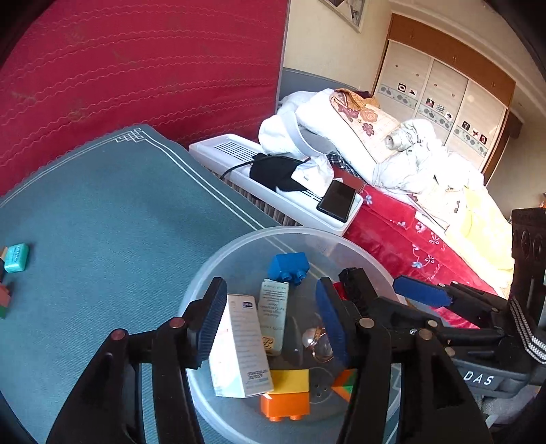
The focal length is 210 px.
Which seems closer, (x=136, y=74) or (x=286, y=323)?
(x=286, y=323)

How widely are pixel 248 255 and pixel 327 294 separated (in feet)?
0.388

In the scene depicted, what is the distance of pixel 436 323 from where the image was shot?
8.5 centimetres

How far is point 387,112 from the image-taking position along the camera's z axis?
9.474 ft

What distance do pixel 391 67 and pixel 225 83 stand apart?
3.598m

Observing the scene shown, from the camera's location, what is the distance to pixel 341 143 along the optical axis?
950mm

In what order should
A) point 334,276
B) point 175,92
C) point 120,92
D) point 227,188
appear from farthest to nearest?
point 175,92 → point 120,92 → point 227,188 → point 334,276

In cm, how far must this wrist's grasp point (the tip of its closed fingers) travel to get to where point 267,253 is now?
9.1

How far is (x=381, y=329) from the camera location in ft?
0.227

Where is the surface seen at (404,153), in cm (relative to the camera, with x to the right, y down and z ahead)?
(68.2, -38.0, 85.0)

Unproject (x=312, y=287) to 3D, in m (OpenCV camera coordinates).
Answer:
(0.048, 0.064, 0.224)

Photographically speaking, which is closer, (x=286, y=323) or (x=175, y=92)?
(x=286, y=323)

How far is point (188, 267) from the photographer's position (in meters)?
0.209

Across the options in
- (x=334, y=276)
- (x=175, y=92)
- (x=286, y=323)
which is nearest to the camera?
(x=286, y=323)

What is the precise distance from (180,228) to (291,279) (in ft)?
0.477

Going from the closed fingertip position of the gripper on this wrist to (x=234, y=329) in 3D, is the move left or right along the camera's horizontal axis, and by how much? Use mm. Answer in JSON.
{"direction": "left", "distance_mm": 23}

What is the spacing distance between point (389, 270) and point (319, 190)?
0.801 meters

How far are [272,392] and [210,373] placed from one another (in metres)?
0.050

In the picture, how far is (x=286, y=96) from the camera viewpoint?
1.144 m

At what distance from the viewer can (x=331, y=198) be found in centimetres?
50.3

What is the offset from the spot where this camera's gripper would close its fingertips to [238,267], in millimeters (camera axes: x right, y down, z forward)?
(-30, 3, 70)

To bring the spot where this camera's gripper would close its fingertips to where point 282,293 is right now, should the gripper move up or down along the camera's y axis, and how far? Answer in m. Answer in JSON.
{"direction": "down", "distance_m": 0.023}

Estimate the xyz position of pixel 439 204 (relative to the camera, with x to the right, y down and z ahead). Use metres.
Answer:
(0.896, -0.130, 0.837)

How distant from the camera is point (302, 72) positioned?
1.219 metres

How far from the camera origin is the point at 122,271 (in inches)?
7.23

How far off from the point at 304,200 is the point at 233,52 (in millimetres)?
667

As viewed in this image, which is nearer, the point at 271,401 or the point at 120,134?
the point at 271,401
